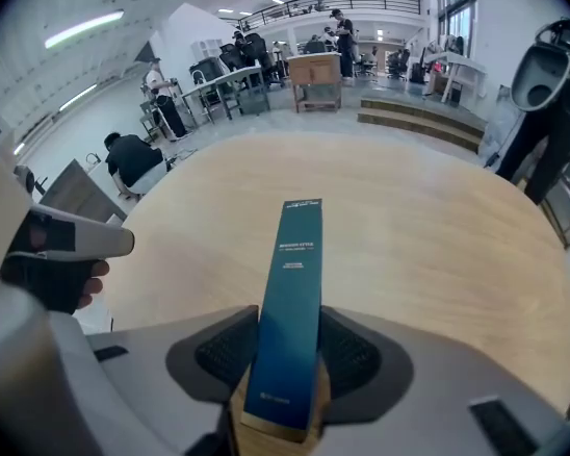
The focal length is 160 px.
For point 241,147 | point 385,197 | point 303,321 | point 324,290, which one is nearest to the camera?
point 303,321

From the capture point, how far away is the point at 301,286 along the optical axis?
0.329 ft

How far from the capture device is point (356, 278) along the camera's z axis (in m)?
0.13

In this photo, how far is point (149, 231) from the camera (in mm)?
234

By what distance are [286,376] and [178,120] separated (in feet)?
13.15

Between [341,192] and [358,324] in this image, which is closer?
[358,324]

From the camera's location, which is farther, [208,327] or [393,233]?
[393,233]

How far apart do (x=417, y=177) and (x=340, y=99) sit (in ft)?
7.88

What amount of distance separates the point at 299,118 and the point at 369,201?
6.911ft

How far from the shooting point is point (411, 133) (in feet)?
3.95

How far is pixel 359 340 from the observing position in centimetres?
6.0

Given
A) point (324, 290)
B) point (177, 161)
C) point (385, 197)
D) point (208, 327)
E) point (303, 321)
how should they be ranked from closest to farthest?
point (208, 327), point (303, 321), point (324, 290), point (385, 197), point (177, 161)

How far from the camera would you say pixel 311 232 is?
0.12m

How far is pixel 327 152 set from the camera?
257 mm

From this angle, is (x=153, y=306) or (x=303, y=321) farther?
(x=153, y=306)

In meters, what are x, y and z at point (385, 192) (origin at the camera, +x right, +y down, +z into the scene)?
(0.131, -0.048, 0.182)

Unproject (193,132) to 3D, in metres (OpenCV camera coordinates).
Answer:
(-1.740, -1.816, 2.503)

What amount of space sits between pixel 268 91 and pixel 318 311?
311.4 cm

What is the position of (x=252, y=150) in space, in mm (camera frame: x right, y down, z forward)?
(-72, -168, 318)

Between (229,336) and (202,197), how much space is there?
24.3cm

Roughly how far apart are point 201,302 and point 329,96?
262.4 cm

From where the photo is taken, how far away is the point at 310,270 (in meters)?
0.10

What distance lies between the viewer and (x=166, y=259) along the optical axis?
0.19 meters
